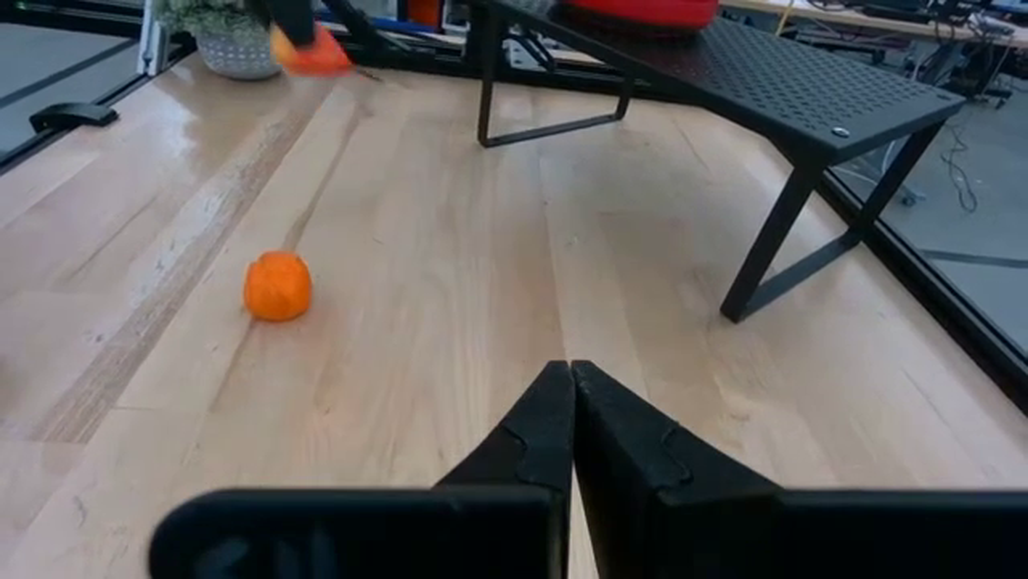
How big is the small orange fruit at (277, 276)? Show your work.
True size ≈ 4.1 cm
Opposite edges: (277, 251), (277, 320)
Size in pixels = 320 - 251 = 69 px
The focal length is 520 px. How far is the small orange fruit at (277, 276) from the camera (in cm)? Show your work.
Distance = focal length · true size / size in pixels = 520 · 4.1 / 69 = 30.9 cm
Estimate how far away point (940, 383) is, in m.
0.346
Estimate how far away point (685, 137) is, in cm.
62.0
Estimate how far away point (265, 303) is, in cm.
30.0
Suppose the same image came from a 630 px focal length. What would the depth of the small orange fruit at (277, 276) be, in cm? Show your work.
Distance = focal length · true size / size in pixels = 630 · 4.1 / 69 = 37.4 cm
